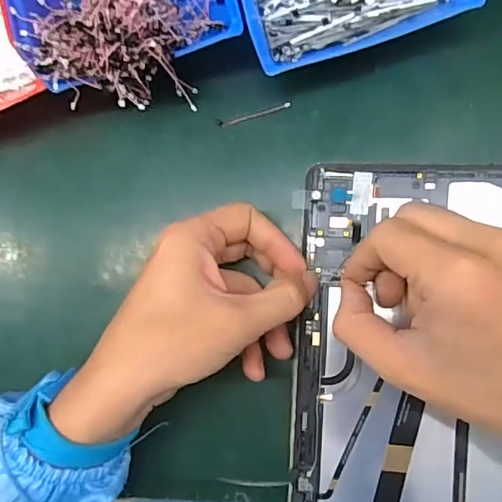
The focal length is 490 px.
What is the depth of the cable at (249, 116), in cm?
30.9
